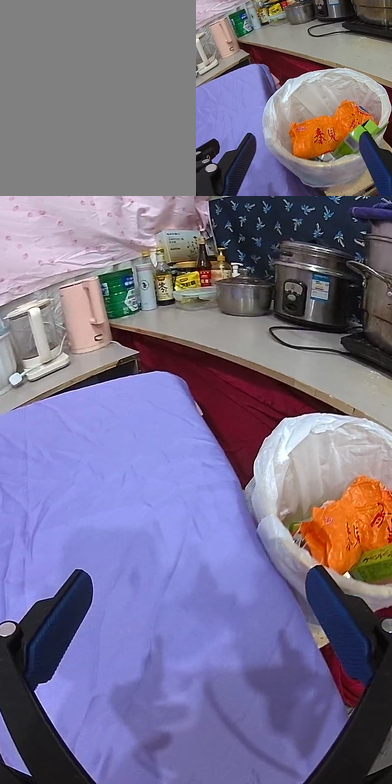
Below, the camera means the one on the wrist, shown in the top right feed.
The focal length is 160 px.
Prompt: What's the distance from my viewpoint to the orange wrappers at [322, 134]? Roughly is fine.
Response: Depth: 0.32 meters.

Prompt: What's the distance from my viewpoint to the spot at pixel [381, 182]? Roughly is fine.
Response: Depth: 0.07 meters.

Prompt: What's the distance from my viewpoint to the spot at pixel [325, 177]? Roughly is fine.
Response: Depth: 0.26 meters.

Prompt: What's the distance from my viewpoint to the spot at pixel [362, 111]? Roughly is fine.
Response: Depth: 0.32 meters.

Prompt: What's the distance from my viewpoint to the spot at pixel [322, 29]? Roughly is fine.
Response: Depth: 0.67 meters.

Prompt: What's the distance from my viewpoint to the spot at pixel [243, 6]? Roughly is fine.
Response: Depth: 1.06 meters.

